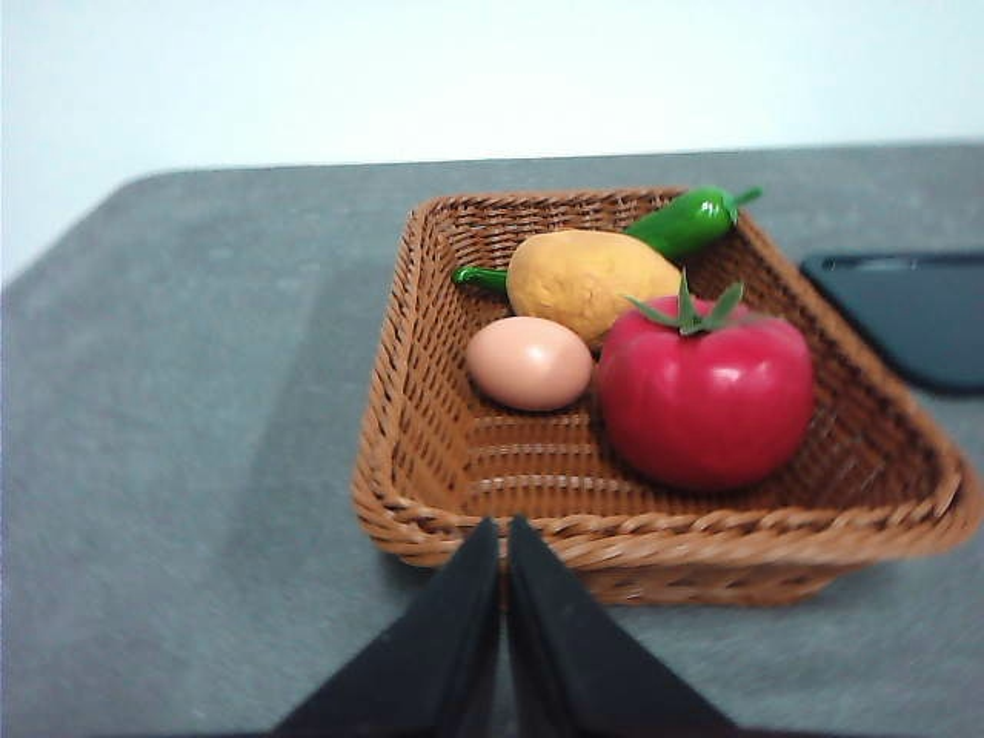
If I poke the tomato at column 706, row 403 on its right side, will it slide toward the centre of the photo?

yes

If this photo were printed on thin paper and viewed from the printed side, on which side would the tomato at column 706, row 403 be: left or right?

right

